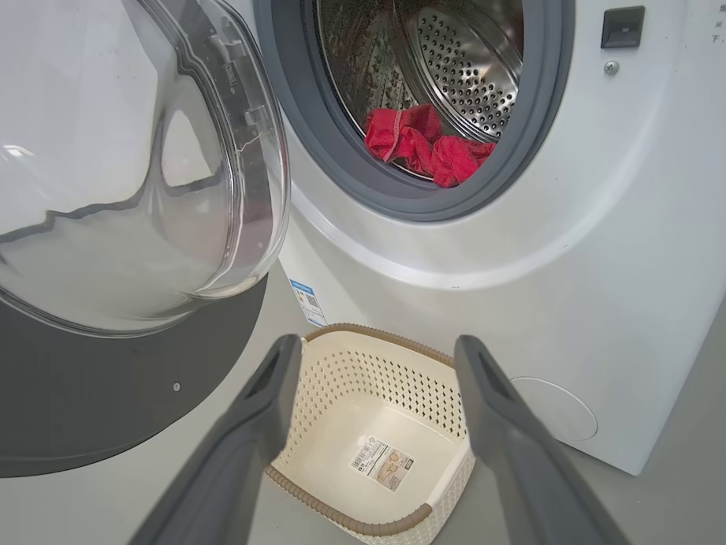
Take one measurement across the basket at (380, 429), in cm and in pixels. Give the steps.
Actual size: about 22.9 cm
Opposite edges: (350, 534), (406, 340)
Size in pixels = sqrt((406 - 350)^2 + (534 - 340)^2) = 202 px
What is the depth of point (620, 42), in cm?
22.7
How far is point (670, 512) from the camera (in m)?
0.40
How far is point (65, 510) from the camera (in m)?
0.56
